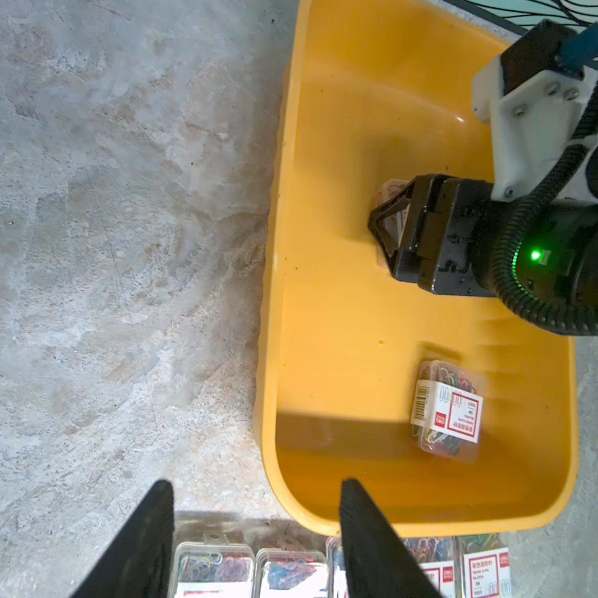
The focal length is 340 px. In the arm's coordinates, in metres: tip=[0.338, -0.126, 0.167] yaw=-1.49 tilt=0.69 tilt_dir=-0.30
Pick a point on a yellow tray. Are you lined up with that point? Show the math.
Yellow tray: at (379, 121)
Going straight down, the gripper lands at: (189, 411)
Gap right in the picture ≈ 0.168 m
Gap up in the picture ≈ 0.240 m
Picture right, in the arm's axes = (cos(yaw), sin(yaw)) = (cos(-1.49), sin(-1.49)) = (0.081, -0.997)
Picture up, in the arm's axes = (-sin(yaw), cos(yaw)) = (0.997, 0.081)
Move = gap right · picture right + gap up · picture up = 0.168 · (0.081, -0.997) + 0.240 · (0.997, 0.081) = (0.253, -0.148) m
Goal = tip + move = (0.338, -0.126) + (0.253, -0.148) = (0.591, -0.274) m
Length of the move = √(0.253² + (-0.148)²) = 0.293 m
Lined up (within 0.02 m)? 0.293 ≥ 0.02, so no
